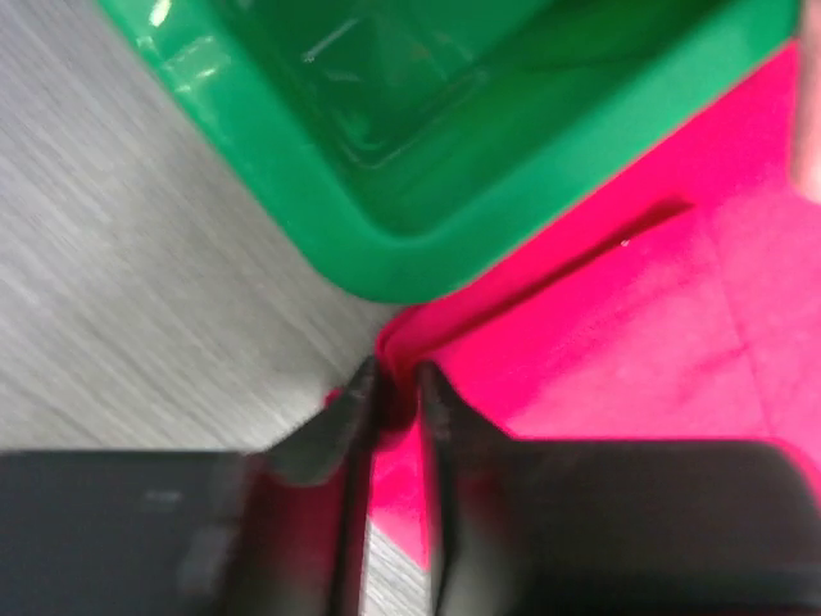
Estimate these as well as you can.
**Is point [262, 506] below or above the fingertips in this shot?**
below

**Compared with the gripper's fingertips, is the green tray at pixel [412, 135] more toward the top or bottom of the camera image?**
top

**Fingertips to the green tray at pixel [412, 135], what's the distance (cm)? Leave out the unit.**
6.6

